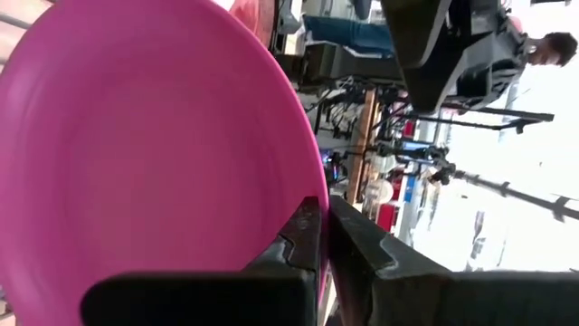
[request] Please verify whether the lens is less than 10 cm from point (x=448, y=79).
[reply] no
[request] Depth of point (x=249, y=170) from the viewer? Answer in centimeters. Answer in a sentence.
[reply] The distance from the camera to point (x=249, y=170) is 13.1 cm.
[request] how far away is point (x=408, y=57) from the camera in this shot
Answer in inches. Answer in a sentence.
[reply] The z-distance from the camera to point (x=408, y=57) is 5.4 in.
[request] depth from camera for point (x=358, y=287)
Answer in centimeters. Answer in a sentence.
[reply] In this image, the depth of point (x=358, y=287) is roughly 6.5 cm.
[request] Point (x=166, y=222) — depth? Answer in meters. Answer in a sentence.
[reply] The z-distance from the camera to point (x=166, y=222) is 0.150 m.
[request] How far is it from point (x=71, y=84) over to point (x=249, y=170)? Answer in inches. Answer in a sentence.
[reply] The Euclidean distance from point (x=71, y=84) to point (x=249, y=170) measures 3.8 in.
